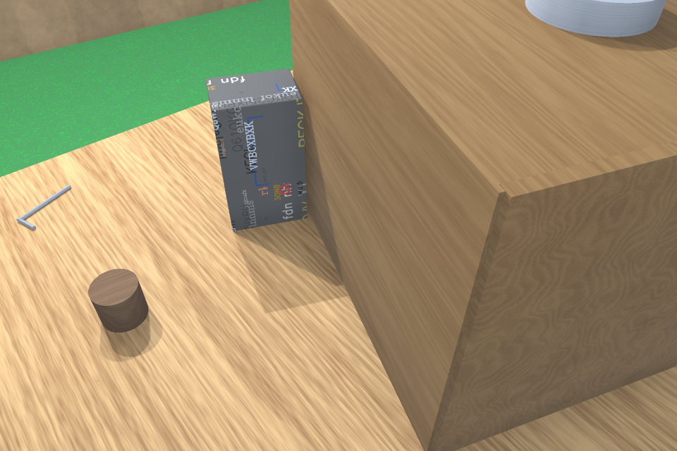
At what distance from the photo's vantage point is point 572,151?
0.288 metres

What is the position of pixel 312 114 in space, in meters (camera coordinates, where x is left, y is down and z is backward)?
(0.027, -0.114, -0.559)

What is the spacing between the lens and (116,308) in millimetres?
528

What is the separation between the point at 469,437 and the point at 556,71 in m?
0.301

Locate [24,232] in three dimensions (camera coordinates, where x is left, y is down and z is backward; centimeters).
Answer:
(37.8, 0.9, -65.6)

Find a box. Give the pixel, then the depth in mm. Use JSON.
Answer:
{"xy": [260, 146], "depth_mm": 588}

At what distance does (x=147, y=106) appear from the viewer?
99.14 inches

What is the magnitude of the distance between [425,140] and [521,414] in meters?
0.277

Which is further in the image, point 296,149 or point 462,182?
point 296,149

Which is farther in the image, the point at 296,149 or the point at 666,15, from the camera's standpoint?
the point at 296,149

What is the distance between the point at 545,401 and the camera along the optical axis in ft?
1.530

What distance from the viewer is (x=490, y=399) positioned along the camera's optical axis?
1.377 feet

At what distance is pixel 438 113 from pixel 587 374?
0.283m

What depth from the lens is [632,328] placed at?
42.4cm

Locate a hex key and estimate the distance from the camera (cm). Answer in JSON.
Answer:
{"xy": [40, 206], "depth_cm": 68.5}

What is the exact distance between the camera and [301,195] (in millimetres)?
650

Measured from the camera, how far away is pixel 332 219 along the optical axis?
0.581 m

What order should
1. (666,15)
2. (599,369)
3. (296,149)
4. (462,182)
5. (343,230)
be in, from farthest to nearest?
1. (296,149)
2. (343,230)
3. (599,369)
4. (666,15)
5. (462,182)

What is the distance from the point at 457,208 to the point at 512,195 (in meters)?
0.049
